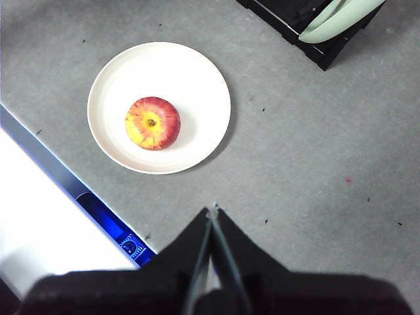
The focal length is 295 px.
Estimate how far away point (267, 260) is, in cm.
8.6
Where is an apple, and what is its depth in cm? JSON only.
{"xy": [152, 123], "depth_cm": 37.4}
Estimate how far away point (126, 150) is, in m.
0.412
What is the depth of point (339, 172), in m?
0.425
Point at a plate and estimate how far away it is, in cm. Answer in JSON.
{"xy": [197, 99], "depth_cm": 44.3}
